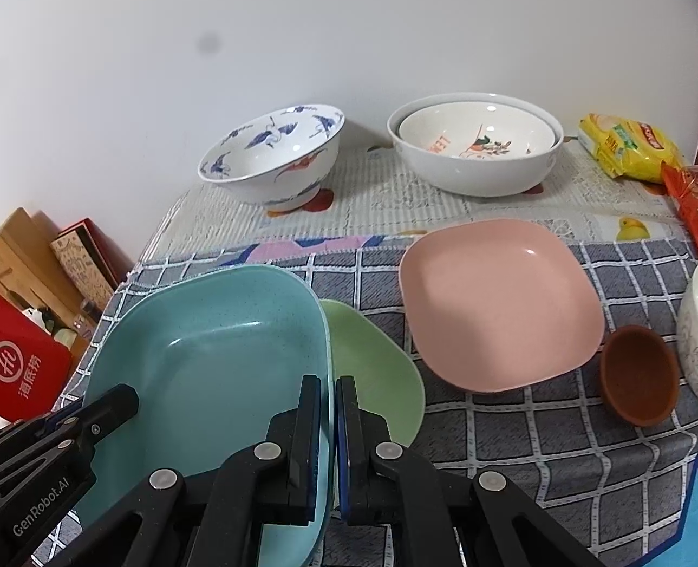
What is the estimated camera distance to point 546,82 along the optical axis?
34.3 centimetres

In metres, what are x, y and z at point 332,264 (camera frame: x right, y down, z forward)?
(-0.014, -0.016, 0.286)

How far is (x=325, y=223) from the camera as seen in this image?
35.0 cm

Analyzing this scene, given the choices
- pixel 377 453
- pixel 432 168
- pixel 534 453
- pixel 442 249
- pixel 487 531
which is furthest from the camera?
pixel 432 168

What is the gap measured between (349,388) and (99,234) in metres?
0.752

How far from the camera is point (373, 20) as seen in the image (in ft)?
1.052

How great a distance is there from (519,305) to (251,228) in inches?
11.67

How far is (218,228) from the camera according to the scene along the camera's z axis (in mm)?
396

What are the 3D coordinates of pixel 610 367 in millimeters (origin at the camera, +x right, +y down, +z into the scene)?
(171, 51, 162)

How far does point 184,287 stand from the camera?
0.160 m

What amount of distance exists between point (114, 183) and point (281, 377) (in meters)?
0.595

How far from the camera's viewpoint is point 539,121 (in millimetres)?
311

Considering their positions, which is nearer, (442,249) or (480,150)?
(442,249)

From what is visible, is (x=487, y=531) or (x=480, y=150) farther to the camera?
(x=480, y=150)

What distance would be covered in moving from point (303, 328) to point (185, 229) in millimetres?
349

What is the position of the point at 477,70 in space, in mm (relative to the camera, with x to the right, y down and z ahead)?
(174, -283, 353)

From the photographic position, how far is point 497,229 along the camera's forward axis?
25.7cm

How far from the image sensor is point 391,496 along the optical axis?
0.065 meters

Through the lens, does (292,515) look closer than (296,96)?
Yes

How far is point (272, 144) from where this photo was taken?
0.426 m

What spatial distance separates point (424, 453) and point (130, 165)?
61.3 centimetres

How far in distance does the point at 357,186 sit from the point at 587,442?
346mm

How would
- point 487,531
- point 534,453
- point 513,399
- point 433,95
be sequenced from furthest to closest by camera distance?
point 433,95
point 513,399
point 534,453
point 487,531
